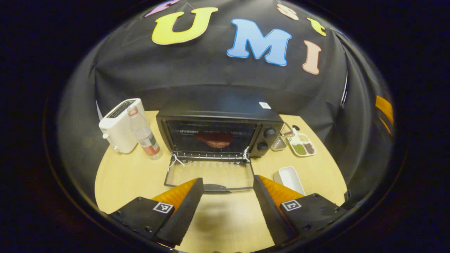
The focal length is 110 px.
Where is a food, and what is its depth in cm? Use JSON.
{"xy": [218, 140], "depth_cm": 36.1}
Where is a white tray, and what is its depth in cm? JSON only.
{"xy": [285, 176], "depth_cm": 33.0}
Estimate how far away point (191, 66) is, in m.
0.46
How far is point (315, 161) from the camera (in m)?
0.39
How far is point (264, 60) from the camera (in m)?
0.46
